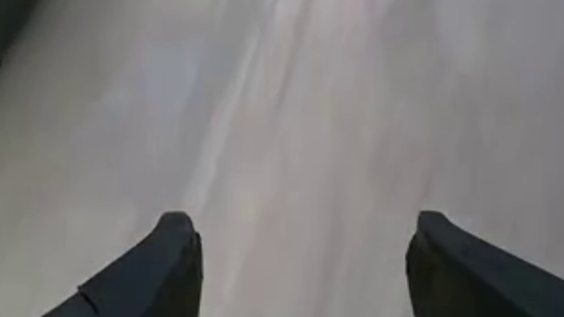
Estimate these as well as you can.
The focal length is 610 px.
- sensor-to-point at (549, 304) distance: 3 in.
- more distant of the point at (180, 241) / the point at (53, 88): The point at (53, 88).
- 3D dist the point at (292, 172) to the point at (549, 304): 6 in.
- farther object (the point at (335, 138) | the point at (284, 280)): The point at (335, 138).
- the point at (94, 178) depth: 8 in.
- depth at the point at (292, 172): 8 in.
